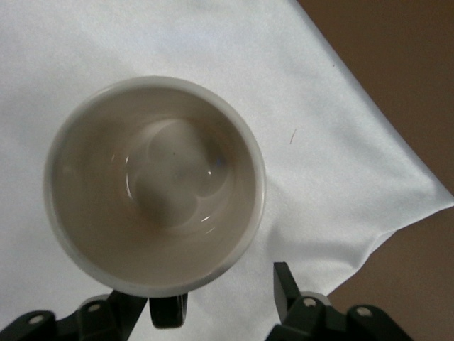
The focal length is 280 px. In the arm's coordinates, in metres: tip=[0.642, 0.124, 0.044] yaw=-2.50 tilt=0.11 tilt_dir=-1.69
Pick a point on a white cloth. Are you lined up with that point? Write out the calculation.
White cloth: pixel (347, 182)
Spot straight below the gripper: (209, 251)
Offset right in the image ≈ 0.105 m
Offset up in the image ≈ 0.047 m
Image right, in the arm's axes = (cos(yaw), sin(yaw)) = (cos(-2.50), sin(-2.50)) = (-0.801, -0.598)
Image up, in the arm's axes = (-sin(yaw), cos(yaw)) = (0.598, -0.801)
Move = offset right × image right + offset up × image up = 0.105 × (-0.801, -0.598) + 0.047 × (0.598, -0.801) = (-0.056, -0.100) m
New position = tip + move = (0.642, 0.124) + (-0.056, -0.100) = (0.586, 0.024) m
Distance to move = √((-0.056)² + (-0.100)²) = 0.115 m
Lined up (within 0.02 m)? 0.115 ≥ 0.02, so no
